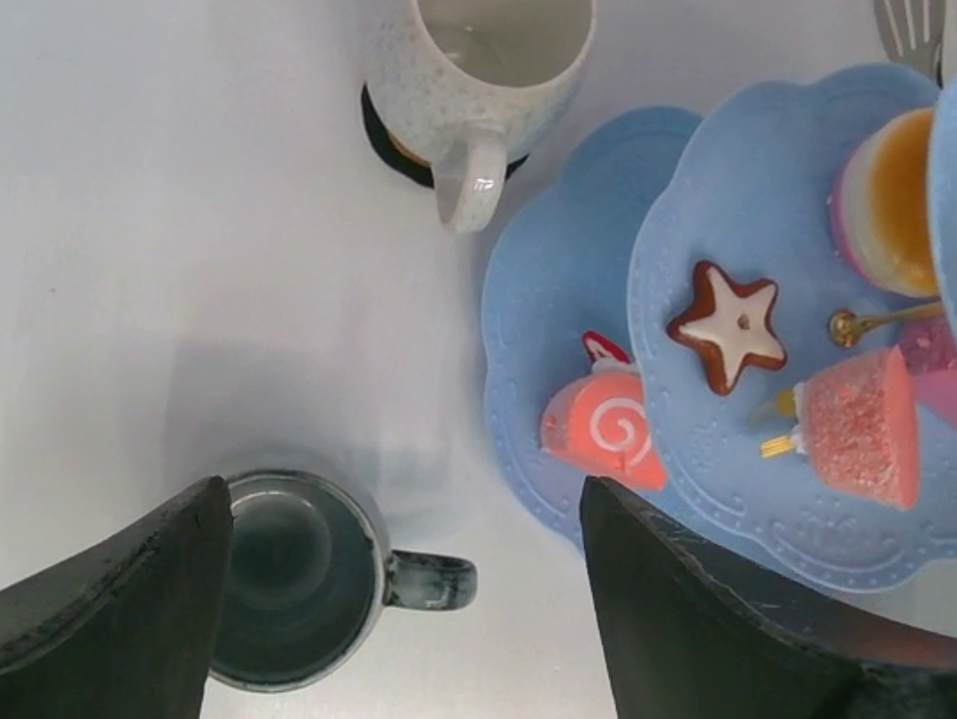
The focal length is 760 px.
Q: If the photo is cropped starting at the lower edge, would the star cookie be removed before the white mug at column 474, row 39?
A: yes
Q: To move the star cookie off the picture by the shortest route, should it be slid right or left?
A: right
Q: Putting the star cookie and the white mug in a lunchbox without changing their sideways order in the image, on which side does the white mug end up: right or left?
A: left
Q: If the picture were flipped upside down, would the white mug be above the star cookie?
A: no
